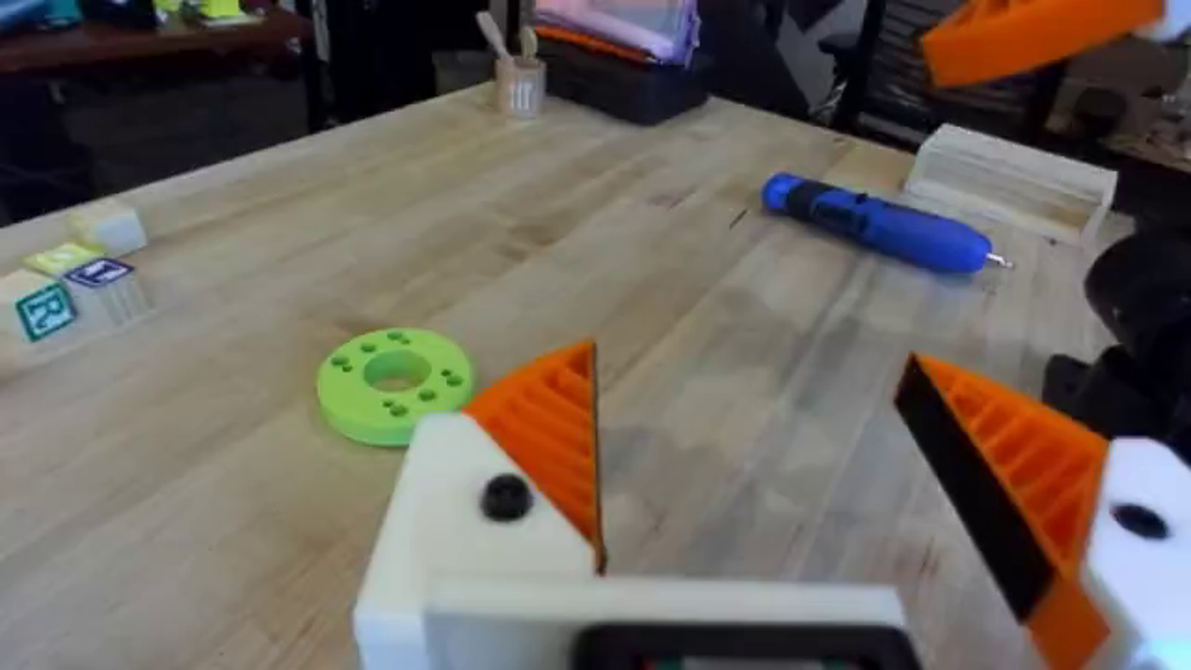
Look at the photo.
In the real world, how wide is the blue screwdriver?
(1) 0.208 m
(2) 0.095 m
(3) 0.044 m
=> 3
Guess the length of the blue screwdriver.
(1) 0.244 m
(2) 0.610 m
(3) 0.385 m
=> 1
